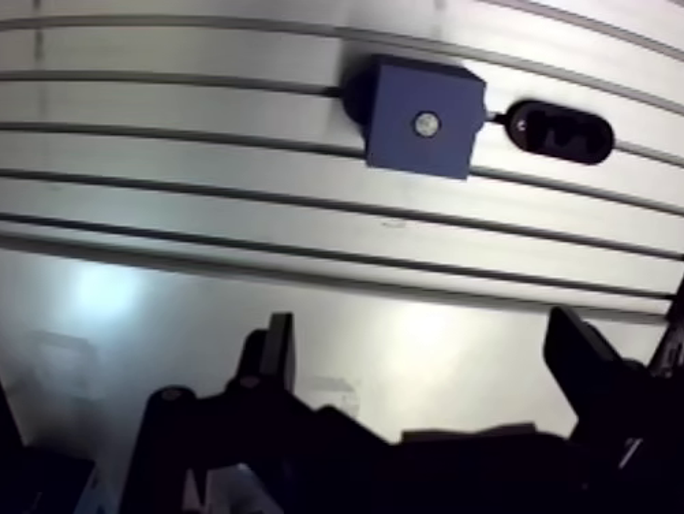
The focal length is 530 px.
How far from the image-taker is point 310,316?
0.504 meters

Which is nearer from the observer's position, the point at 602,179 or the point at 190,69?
the point at 190,69

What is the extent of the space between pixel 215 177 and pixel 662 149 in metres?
0.416

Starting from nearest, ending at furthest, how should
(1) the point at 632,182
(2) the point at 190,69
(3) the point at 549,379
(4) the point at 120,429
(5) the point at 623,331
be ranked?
(2) the point at 190,69
(1) the point at 632,182
(5) the point at 623,331
(3) the point at 549,379
(4) the point at 120,429

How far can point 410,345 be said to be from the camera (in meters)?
0.520

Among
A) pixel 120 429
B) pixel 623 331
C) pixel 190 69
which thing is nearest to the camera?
pixel 190 69

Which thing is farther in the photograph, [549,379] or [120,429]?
[120,429]

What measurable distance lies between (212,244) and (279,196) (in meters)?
0.080

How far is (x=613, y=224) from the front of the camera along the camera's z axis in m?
0.462

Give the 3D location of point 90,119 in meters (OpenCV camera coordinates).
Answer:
(-0.223, -0.123, 0.417)

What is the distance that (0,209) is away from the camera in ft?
1.509

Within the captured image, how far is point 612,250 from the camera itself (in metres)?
0.476

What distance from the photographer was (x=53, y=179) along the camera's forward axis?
0.448 m

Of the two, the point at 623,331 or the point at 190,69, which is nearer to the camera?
the point at 190,69

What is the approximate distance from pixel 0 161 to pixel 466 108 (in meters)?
0.433

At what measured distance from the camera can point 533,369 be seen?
1.760 feet

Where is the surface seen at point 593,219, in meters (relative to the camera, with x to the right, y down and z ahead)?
(0.240, -0.036, 0.459)

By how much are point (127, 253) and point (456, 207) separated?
1.032 ft

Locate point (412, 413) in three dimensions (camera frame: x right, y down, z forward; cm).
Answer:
(8.0, 17.5, 56.7)

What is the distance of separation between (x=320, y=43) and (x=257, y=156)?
0.110 metres

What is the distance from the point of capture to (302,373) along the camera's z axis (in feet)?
1.766

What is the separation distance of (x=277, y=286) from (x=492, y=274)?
206 mm

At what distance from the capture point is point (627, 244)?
0.477m
